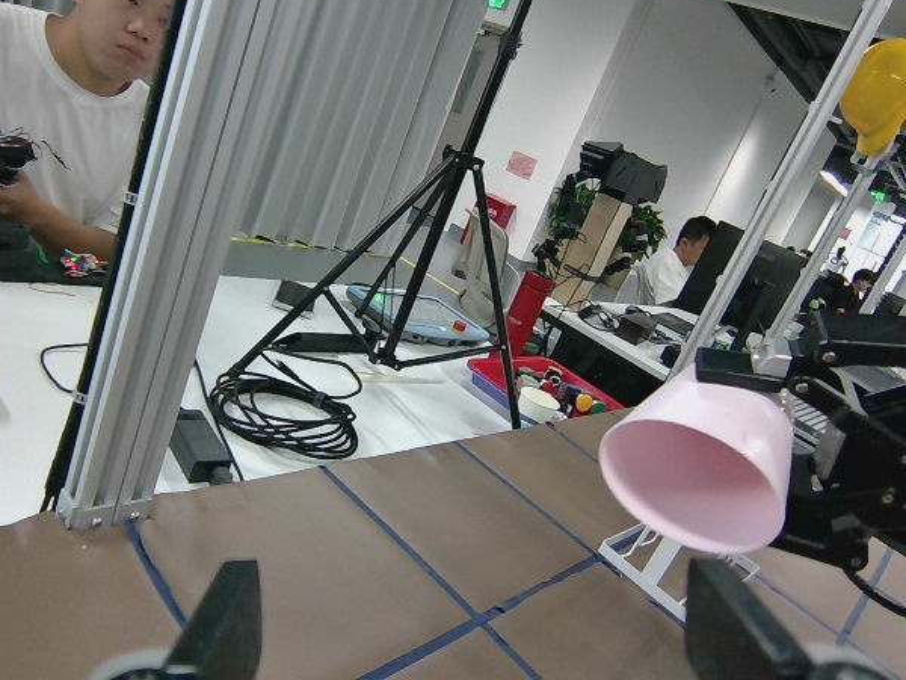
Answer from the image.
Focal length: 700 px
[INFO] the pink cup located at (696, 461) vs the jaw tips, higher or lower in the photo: higher
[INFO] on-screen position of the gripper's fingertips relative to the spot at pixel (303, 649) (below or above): above
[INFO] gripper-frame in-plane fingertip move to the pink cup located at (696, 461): 13.1 cm to the right / 4.3 cm down
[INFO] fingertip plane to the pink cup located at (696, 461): 21.3 cm
